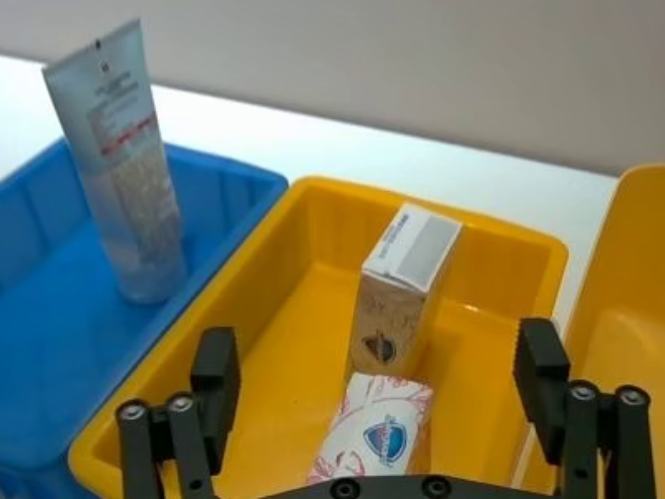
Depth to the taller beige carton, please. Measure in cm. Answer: 32.0 cm
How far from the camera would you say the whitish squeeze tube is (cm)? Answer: 35.5 cm
